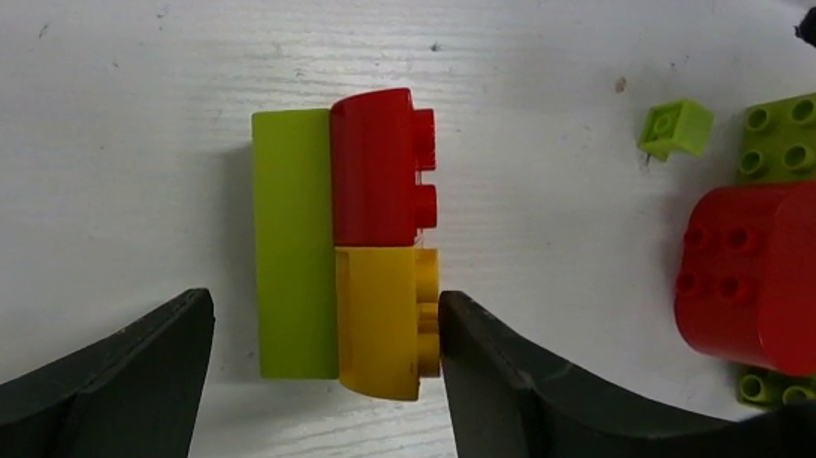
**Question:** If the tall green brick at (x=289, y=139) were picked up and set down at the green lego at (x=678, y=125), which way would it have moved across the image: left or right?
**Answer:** right

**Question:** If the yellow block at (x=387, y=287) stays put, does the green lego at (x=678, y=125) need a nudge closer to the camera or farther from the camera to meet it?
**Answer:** closer

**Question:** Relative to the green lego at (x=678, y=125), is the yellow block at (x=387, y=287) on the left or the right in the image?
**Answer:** left

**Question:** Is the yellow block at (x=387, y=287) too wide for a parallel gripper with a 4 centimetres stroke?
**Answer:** no

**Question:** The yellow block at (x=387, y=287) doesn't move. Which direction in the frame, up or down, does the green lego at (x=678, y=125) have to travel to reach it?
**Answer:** down

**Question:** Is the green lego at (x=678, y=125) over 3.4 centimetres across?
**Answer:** no

